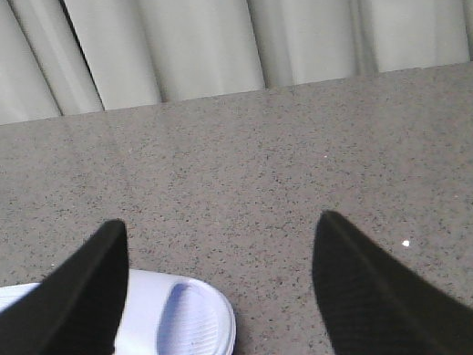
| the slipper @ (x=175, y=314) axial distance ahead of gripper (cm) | 16.8 |
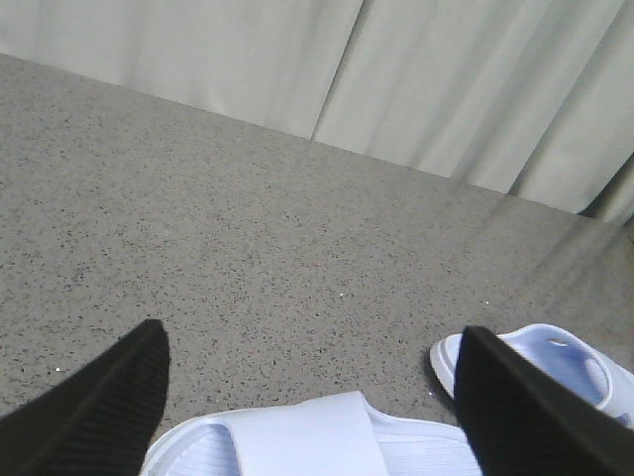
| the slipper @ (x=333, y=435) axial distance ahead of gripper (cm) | 10.9 |
